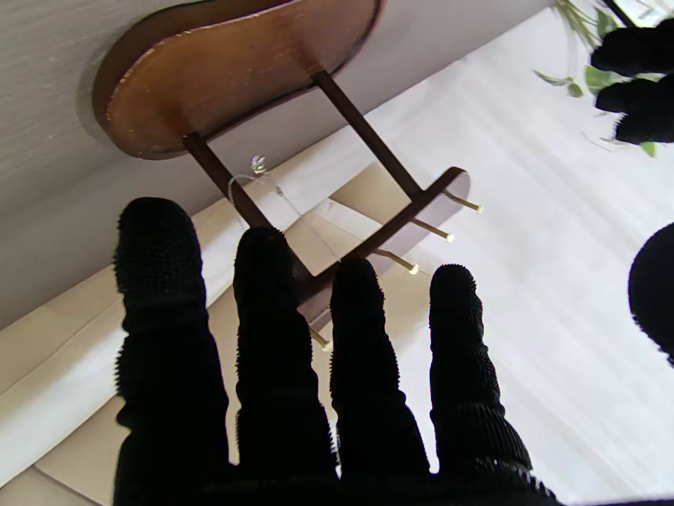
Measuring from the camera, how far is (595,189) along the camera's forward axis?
2.191ft

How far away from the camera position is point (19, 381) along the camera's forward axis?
372mm

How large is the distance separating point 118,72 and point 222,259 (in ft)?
0.990

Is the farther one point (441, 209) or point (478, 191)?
point (478, 191)

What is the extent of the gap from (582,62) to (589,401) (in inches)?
27.04

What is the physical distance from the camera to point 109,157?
0.877ft

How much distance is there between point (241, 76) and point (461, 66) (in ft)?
1.838

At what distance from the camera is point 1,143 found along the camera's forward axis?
19.9 centimetres

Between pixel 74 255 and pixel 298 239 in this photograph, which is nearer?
pixel 74 255

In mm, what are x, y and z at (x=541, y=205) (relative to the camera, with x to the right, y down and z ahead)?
(343, -79, 628)

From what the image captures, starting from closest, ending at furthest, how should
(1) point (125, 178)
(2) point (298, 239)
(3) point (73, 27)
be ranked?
1. (3) point (73, 27)
2. (1) point (125, 178)
3. (2) point (298, 239)

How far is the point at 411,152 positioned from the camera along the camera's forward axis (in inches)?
23.81

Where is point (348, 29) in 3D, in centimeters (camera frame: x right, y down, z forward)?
(1.0, -18.6, 31.7)

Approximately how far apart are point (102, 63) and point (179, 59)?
0.134 feet

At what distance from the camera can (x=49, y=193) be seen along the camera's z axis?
0.257m

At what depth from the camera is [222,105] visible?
0.292m

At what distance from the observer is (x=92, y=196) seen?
0.292 metres

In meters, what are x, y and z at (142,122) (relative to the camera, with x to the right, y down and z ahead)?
(-0.123, -0.083, 0.247)

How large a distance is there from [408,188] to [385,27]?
17.9 cm

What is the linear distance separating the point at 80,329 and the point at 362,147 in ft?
1.366

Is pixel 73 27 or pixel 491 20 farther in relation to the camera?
pixel 491 20

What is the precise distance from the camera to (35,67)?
0.177 m

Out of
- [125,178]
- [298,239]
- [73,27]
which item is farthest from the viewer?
[298,239]
